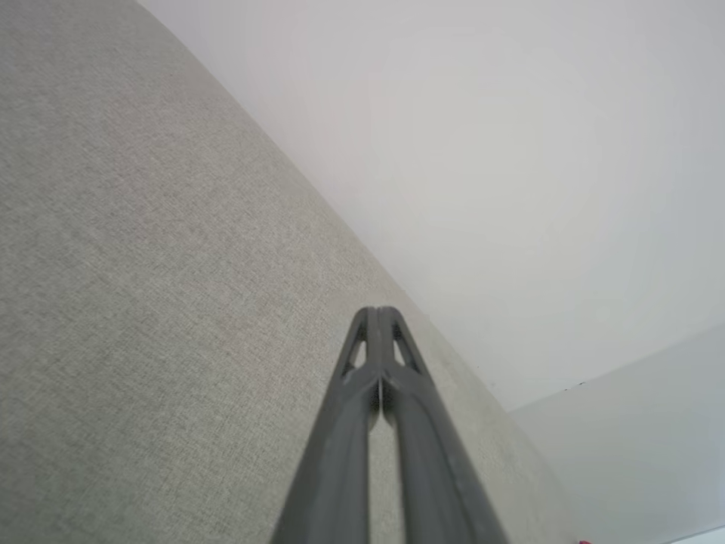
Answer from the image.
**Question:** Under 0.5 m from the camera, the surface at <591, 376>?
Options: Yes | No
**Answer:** No

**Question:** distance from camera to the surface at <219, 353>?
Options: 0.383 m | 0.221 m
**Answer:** 0.221 m

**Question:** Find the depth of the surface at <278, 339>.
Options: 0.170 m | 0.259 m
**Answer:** 0.259 m

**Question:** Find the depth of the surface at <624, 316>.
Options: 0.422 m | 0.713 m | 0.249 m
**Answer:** 0.713 m

